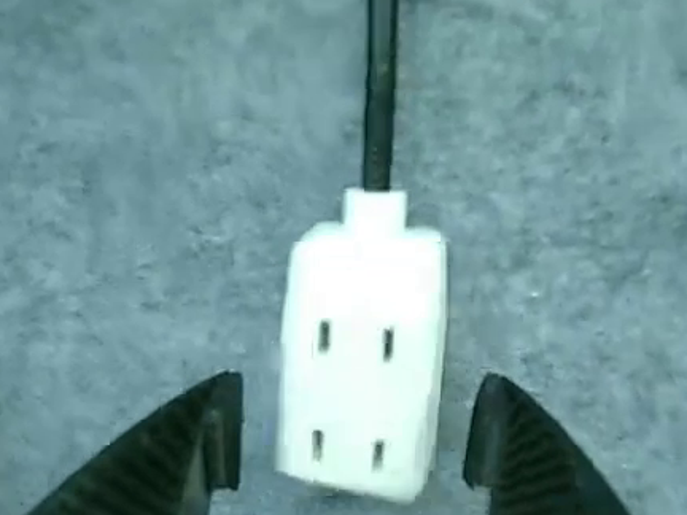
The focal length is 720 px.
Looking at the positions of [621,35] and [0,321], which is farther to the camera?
[0,321]

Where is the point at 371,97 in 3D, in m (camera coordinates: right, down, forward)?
(0.005, -0.029, 0.132)

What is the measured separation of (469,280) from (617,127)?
38 mm

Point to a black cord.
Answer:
[377, 45]

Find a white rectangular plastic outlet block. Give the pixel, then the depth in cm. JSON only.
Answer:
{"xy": [364, 347], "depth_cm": 13.2}

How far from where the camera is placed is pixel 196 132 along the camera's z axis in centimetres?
14.0

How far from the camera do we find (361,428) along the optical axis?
0.446 feet

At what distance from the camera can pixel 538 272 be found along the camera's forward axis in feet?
0.457

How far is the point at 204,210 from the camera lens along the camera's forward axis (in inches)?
5.67

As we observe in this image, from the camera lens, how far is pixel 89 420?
16.0 centimetres

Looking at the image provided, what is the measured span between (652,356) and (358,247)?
0.061 m

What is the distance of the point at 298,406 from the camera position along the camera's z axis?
137mm

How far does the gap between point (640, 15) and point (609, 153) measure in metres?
0.023

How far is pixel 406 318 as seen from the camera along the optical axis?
0.130 metres

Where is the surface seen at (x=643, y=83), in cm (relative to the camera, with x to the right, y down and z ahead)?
(5.2, -3.0, 12.8)

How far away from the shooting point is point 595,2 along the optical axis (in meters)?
0.126

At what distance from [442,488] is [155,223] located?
0.083 metres

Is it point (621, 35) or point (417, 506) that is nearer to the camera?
point (621, 35)
